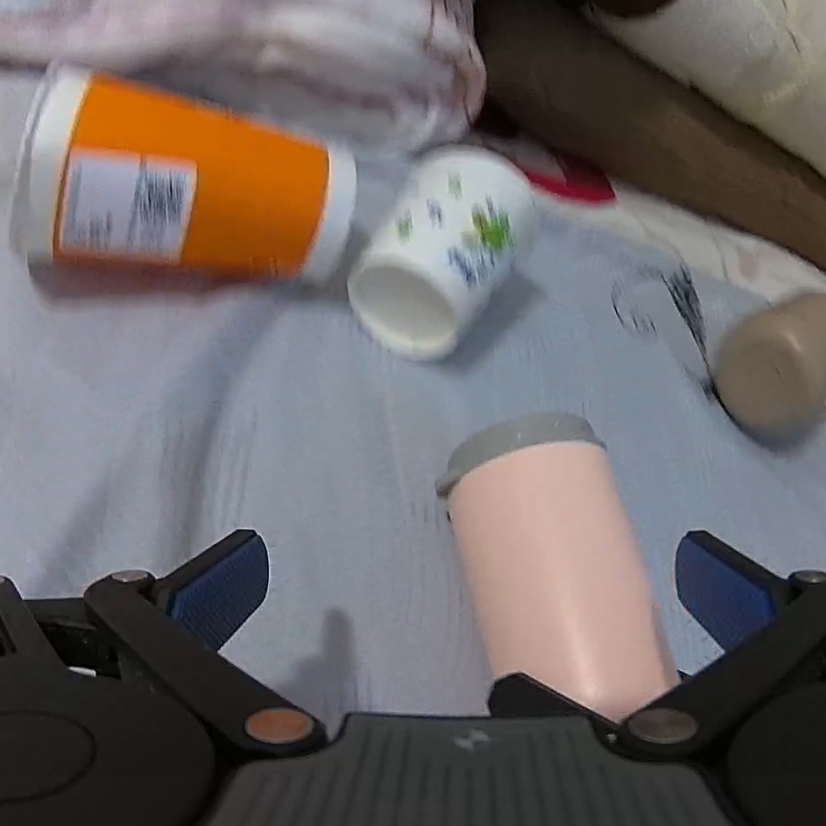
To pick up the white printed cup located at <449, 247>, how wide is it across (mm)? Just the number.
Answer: 60
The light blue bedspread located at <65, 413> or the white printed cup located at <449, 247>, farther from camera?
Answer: white printed cup
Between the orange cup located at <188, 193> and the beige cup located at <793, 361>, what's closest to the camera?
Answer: orange cup
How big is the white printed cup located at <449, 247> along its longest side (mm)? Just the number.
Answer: 107
